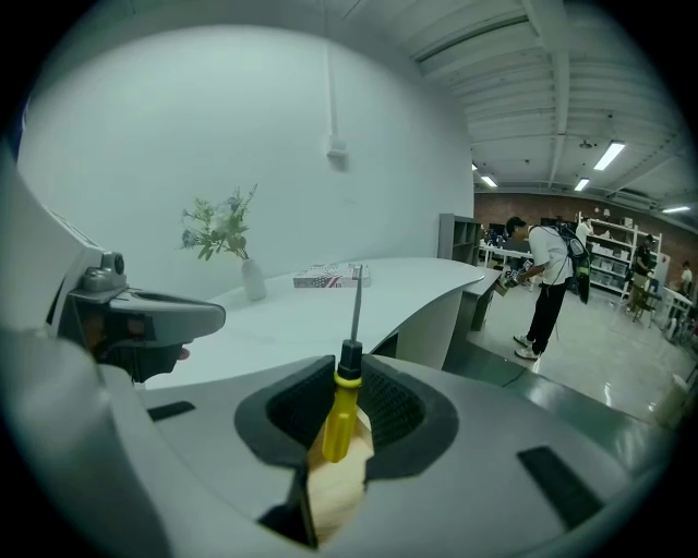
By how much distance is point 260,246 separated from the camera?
0.62m

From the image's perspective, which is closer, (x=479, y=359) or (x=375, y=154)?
(x=375, y=154)

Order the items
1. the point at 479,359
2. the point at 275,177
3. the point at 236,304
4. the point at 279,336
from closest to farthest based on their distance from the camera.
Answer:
the point at 279,336, the point at 236,304, the point at 275,177, the point at 479,359

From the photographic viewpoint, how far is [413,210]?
107.0cm

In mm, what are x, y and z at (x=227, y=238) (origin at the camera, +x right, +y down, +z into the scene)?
(-284, -90, 329)

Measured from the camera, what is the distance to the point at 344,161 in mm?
723

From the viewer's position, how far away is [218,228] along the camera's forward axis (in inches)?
12.23

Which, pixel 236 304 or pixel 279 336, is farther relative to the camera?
pixel 236 304

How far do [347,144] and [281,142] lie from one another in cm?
33.2

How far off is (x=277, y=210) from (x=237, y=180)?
0.658 ft

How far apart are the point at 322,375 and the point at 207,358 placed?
0.965 feet

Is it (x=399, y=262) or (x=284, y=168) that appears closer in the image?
(x=284, y=168)

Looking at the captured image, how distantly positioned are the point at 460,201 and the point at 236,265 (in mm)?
1982

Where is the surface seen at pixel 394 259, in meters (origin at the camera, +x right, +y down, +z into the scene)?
(0.248, -0.091, 0.879)

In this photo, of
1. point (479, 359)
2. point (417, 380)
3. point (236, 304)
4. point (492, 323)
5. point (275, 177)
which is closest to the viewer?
point (417, 380)

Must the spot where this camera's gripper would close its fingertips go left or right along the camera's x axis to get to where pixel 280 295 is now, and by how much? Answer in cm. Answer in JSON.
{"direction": "left", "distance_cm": 20.3}

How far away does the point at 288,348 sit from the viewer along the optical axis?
270 mm

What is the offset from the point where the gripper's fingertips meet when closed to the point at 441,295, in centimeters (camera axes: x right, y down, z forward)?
(27.1, 0.3, 32.9)

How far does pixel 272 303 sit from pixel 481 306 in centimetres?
196.8

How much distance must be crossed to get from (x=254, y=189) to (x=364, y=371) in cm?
43.9

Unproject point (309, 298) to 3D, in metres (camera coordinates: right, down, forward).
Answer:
(-0.115, 0.062, 0.466)

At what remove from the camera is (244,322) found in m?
0.35

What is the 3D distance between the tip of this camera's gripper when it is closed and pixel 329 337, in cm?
20.3

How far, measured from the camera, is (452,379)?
66 millimetres

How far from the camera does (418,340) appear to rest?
706 millimetres

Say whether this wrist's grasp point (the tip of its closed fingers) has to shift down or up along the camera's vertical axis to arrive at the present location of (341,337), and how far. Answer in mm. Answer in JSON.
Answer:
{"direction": "down", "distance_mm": 60}

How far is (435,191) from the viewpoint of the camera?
1.17 m
